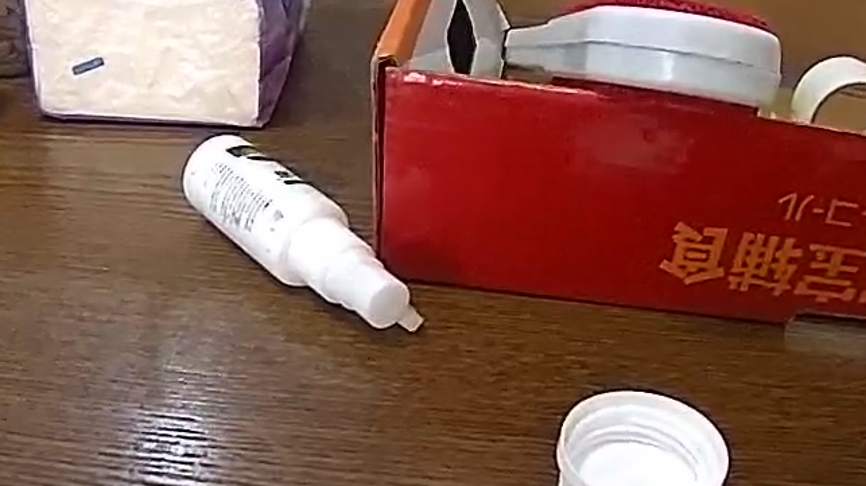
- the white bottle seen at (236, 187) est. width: 2.9 centimetres
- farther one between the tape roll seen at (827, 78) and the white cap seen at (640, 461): the tape roll
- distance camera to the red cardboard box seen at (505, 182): 29.1 centimetres
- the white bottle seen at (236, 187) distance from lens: 31.7 centimetres
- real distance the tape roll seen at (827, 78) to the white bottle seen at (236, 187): 24.9 centimetres
